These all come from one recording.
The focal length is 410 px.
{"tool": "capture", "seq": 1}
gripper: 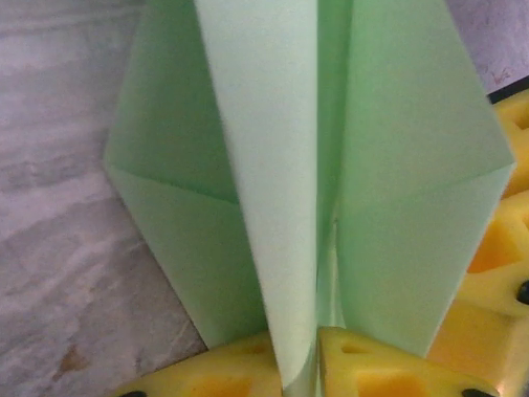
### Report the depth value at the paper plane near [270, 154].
Approx. 5 cm.

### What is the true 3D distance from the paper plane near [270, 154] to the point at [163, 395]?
Approx. 4 cm.

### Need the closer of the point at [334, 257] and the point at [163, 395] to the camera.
The point at [163, 395].

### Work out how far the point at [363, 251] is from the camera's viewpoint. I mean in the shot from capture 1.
Approx. 8 cm.

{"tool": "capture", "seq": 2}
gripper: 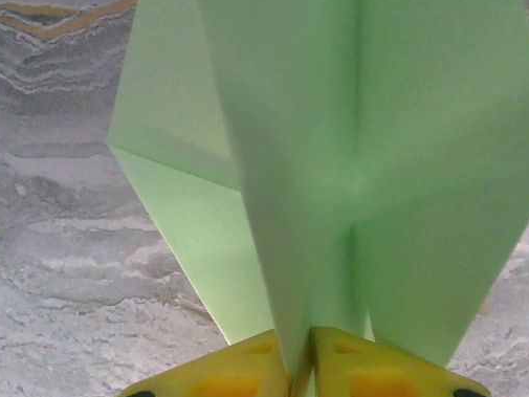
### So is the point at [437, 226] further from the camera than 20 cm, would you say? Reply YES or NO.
NO.

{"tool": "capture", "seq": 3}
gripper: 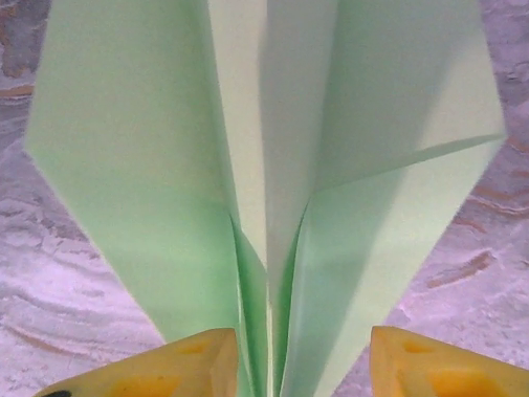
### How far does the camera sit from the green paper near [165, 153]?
Approx. 10 cm.

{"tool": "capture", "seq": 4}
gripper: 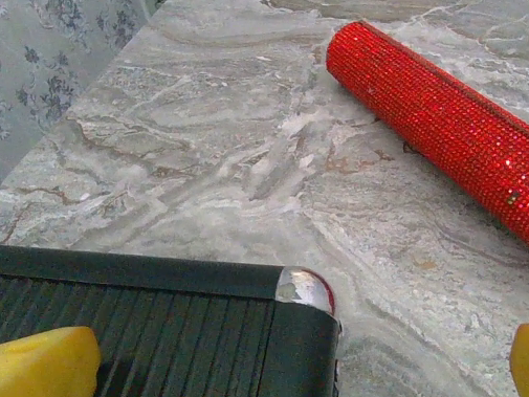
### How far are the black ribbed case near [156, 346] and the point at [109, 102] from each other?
Approx. 23 cm.

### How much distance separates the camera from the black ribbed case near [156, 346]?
Approx. 10 cm.

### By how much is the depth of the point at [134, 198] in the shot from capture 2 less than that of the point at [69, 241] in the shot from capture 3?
3 cm.

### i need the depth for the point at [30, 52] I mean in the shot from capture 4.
Approx. 33 cm.

